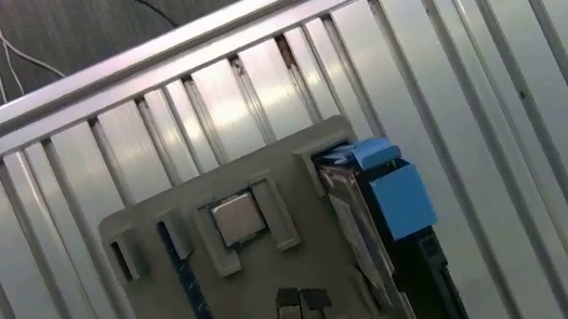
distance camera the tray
0.33 m
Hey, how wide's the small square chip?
0.03 m
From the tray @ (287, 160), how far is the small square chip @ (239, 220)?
0.06 m
